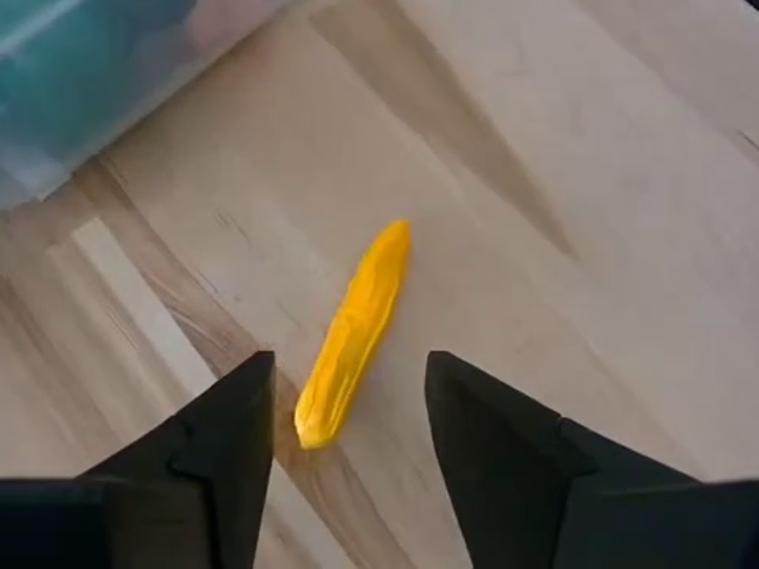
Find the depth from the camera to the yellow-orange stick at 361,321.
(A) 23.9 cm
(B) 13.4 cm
B
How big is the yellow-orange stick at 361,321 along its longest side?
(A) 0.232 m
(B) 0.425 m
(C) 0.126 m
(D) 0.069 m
D
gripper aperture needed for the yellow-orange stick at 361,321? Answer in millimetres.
13 mm.
